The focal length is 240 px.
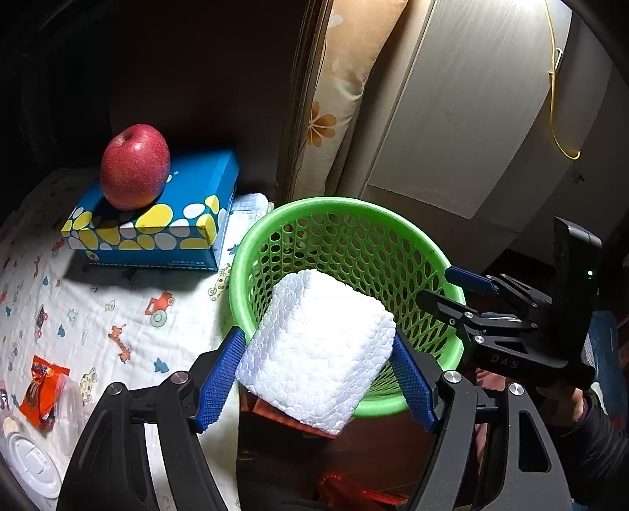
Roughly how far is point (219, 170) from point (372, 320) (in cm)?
24.8

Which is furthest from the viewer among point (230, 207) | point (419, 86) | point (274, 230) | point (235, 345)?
point (419, 86)

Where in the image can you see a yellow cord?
(552,103)

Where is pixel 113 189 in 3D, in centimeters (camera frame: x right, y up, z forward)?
(-19.1, 7.4, 16.3)

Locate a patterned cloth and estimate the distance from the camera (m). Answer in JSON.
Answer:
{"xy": [118, 315], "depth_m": 0.218}

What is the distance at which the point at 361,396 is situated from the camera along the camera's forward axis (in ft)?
0.309

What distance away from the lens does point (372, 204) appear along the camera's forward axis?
12.80 inches

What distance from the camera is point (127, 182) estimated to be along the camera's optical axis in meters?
0.167

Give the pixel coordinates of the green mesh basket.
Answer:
(346, 204)

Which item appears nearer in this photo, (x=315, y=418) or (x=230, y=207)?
(x=315, y=418)

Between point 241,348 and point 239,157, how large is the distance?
287 mm

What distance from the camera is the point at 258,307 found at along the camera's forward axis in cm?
30.6

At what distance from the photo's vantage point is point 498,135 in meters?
0.403

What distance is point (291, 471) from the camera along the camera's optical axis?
55.8cm

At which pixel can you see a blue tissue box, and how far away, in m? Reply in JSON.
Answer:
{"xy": [165, 220], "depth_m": 0.201}

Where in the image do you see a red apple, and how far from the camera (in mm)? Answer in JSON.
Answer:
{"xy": [135, 167], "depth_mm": 165}

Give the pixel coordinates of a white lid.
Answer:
(28, 456)

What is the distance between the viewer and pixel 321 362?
92mm

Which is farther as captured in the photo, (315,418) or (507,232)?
(507,232)

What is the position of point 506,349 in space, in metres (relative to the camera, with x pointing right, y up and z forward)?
(0.117, -0.050, 0.106)

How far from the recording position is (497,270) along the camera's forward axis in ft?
4.089

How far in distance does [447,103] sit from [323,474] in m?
1.071

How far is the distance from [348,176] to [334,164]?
9.1cm
